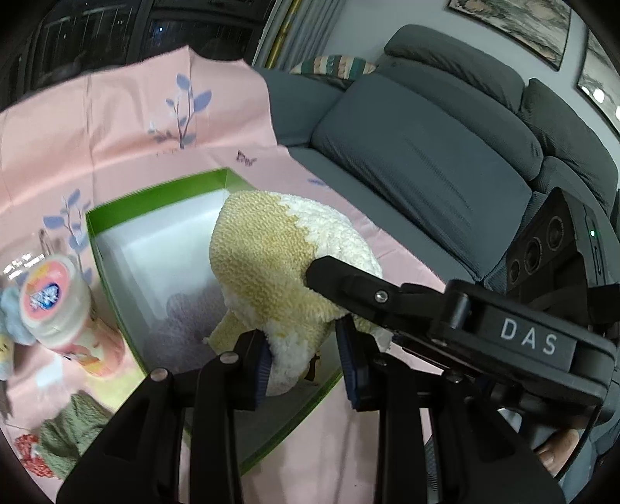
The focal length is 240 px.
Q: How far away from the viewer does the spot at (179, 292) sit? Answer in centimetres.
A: 22.6 cm, roughly.
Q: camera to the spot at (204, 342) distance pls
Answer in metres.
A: 0.178 m.
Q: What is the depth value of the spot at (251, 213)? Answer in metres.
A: About 0.103 m.
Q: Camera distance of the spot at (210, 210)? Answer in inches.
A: I'd say 12.6 in.
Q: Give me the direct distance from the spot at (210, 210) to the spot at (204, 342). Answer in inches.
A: Somewhere around 8.1 in.
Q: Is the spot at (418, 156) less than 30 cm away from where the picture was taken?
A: No
